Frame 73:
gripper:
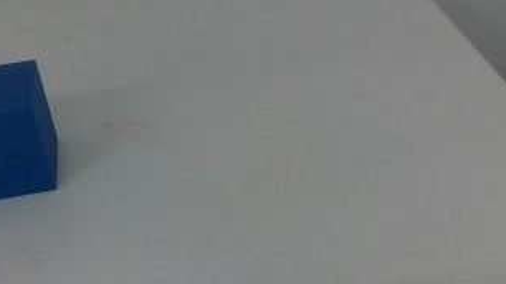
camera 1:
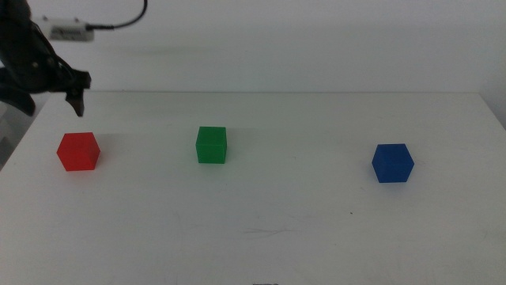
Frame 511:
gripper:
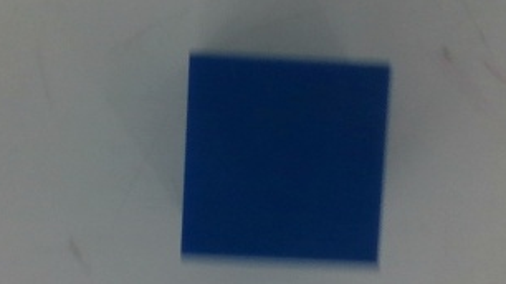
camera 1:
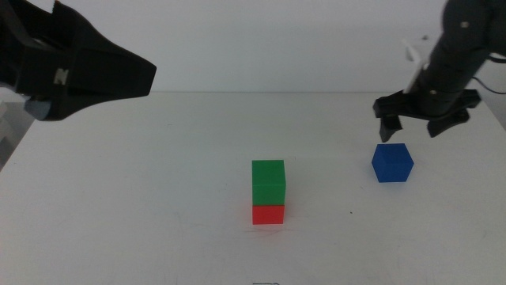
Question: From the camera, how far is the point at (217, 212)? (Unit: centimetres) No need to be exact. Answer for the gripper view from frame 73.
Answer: 36

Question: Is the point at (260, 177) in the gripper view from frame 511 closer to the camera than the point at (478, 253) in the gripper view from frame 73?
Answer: yes

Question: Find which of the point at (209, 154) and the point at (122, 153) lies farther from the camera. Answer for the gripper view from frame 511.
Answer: point at (122, 153)

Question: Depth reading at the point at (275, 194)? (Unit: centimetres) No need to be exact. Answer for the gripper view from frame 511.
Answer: 19

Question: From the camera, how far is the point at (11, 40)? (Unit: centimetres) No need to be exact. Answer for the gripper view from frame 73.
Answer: 54

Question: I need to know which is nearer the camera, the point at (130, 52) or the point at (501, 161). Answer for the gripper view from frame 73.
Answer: point at (501, 161)

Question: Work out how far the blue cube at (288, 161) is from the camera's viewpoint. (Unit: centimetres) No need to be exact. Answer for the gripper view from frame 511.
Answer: 19

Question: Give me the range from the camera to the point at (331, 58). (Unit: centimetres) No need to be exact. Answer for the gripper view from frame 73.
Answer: 48

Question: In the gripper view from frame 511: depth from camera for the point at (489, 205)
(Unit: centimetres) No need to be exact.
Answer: 25

